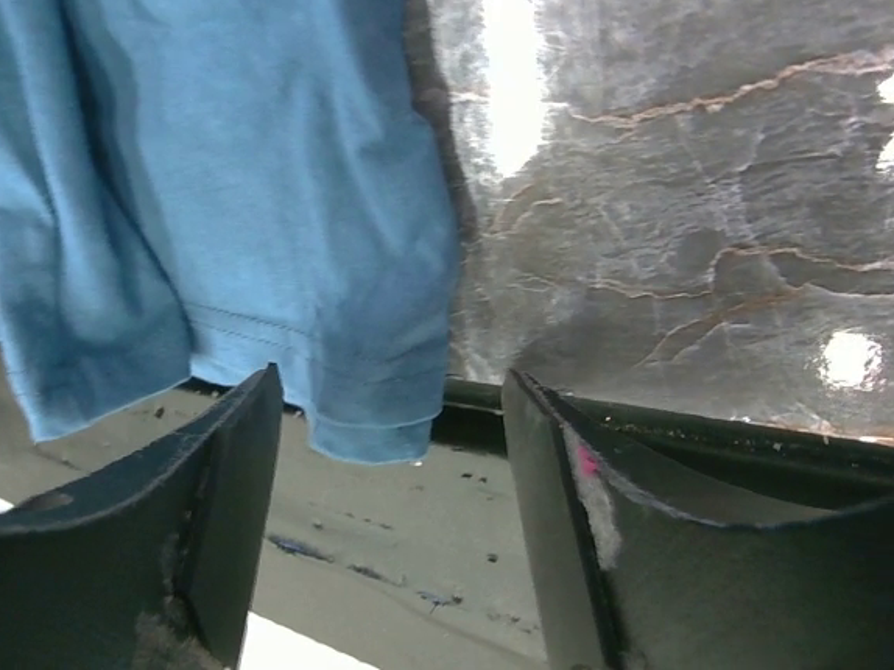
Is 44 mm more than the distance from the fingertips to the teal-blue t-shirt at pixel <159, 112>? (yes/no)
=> no
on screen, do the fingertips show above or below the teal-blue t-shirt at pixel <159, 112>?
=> below
